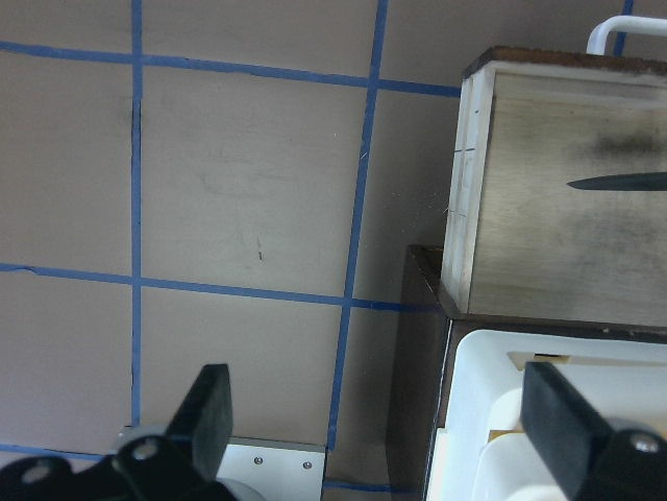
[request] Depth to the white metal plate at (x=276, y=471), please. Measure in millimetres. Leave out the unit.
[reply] 600
